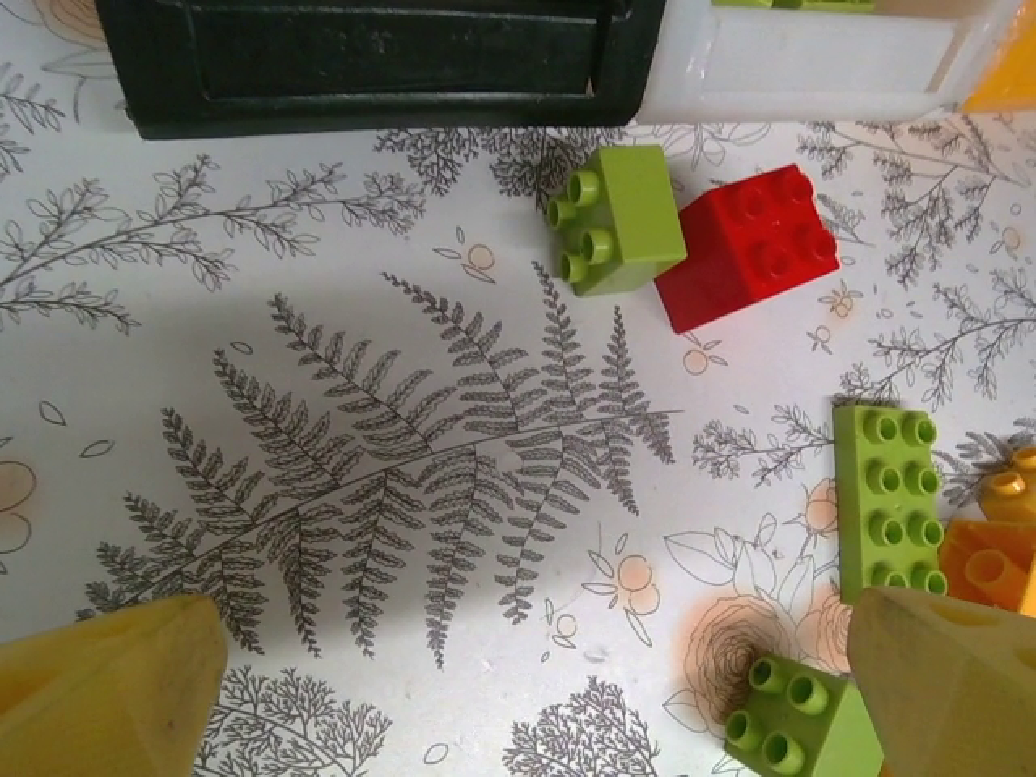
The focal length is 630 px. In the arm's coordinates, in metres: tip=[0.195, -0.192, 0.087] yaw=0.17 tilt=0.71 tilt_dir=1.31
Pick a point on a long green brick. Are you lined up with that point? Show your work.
Long green brick: pixel (887, 499)
Where the gripper would land if lowered straight down: (437, 573)
Gap right in the image ≈ 0.141 m
Gap up in the image ≈ 0.017 m
Image right, in the arm's axes = (cos(yaw), sin(yaw)) = (cos(0.17), sin(0.17)) = (0.986, 0.169)
Image up, in the arm's axes = (-sin(yaw), cos(yaw)) = (-0.169, 0.986)
Move = gap right × image right + gap up × image up = 0.141 × (0.986, 0.169) + 0.017 × (-0.169, 0.986) = (0.136, 0.041) m
New position = tip + move = (0.195, -0.192) + (0.136, 0.041) = (0.331, -0.151) m
Distance to move = √(0.136² + 0.041²) = 0.142 m
Lined up (within 0.02 m)? 0.142 ≥ 0.02, so no
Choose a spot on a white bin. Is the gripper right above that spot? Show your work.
White bin: pixel (810, 81)
Where the gripper would land if lowered straight down: (437, 573)
Gap right in the image ≈ 0.096 m
Gap up in the image ≈ 0.135 m
Image right, in the arm's axes = (cos(yaw), sin(yaw)) = (cos(0.17), sin(0.17)) = (0.986, 0.169)
Image up, in the arm's axes = (-sin(yaw), cos(yaw)) = (-0.169, 0.986)
Move = gap right × image right + gap up × image up = 0.096 × (0.986, 0.169) + 0.135 × (-0.169, 0.986) = (0.072, 0.149) m
New position = tip + move = (0.195, -0.192) + (0.072, 0.149) = (0.267, -0.043) m
Distance to move = √(0.072² + 0.149²) = 0.165 m
Lined up (within 0.02 m)? 0.165 ≥ 0.02, so no
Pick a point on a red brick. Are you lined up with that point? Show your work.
Red brick: pixel (748, 246)
Where the gripper would land if lowered straight down: (437, 573)
Gap right in the image ≈ 0.071 m
Gap up in the image ≈ 0.081 m
Image right, in the arm's axes = (cos(yaw), sin(yaw)) = (cos(0.17), sin(0.17)) = (0.986, 0.169)
Image up, in the arm's axes = (-sin(yaw), cos(yaw)) = (-0.169, 0.986)
Move = gap right × image right + gap up × image up = 0.071 × (0.986, 0.169) + 0.081 × (-0.169, 0.986) = (0.056, 0.092) m
New position = tip + move = (0.195, -0.192) + (0.056, 0.092) = (0.251, -0.100) m
Distance to move = √(0.056² + 0.092²) = 0.108 m
Lined up (within 0.02 m)? 0.108 ≥ 0.02, so no
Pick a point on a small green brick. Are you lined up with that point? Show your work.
Small green brick: pixel (803, 721)
Where the gripper would land if lowered straight down: (437, 573)
Gap right in the image ≈ 0.091 m
Gap up in the image ≈ -0.039 m
Image right, in the arm's axes = (cos(yaw), sin(yaw)) = (cos(0.17), sin(0.17)) = (0.986, 0.169)
Image up, in the arm's axes = (-sin(yaw), cos(yaw)) = (-0.169, 0.986)
Move = gap right × image right + gap up × image up = 0.091 × (0.986, 0.169) + (-0.039) × (-0.169, 0.986) = (0.096, -0.023) m
New position = tip + move = (0.195, -0.192) + (0.096, -0.023) = (0.291, -0.215) m
Distance to move = √(0.096² + (-0.023)²) = 0.099 m
Lined up (within 0.02 m)? 0.099 ≥ 0.02, so no
